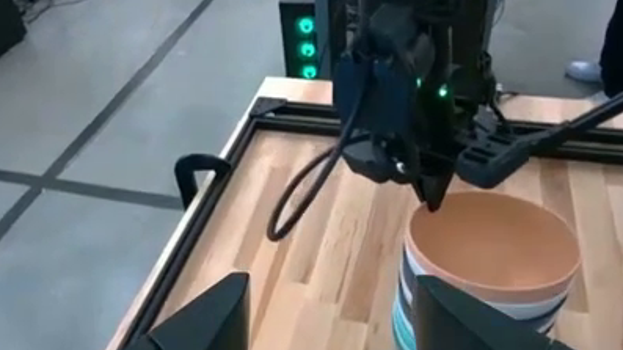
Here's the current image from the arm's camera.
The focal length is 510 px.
Input: What's the range from the camera to the salmon-pink bowl located at [490, 239]? Give it in inches. Tell me briefly.
Output: 19.5 inches, roughly.
Input: Quick one: the point at [77, 46] or the point at [391, 336], which is farther out from the camera? Tell me briefly.
Output: The point at [77, 46], I'd say.
Input: Not the pixel distance, the real one: how far is the point at [190, 317] from the salmon-pink bowl located at [490, 239]? Give it in inches. Tell me briefly.
Output: 18.1 inches
Input: Pick the nearer of the point at [553, 101] and the point at [10, 256]. Answer in a sentence.
Output: The point at [553, 101] is in front.
Input: How much greater is the camera distance to the point at [36, 18] than to the point at [190, 317]? Give it in inches. Tell me briefly.
Output: By about 146.2 inches.
Input: In this image, is the point at [488, 153] over 30 inches away from the camera?
Output: nope
